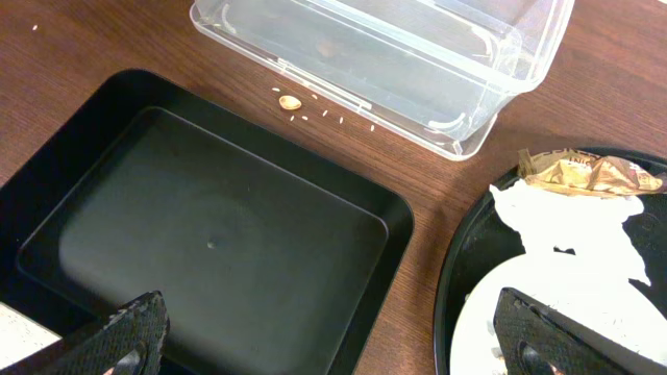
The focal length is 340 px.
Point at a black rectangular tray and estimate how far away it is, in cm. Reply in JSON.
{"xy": [168, 201], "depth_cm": 27.9}
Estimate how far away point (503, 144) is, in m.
0.332
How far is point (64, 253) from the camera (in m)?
0.258
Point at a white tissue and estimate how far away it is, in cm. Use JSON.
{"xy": [561, 222], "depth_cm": 27.1}
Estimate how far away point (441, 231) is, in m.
0.294
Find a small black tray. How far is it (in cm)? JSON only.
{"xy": [485, 244], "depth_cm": 28.9}
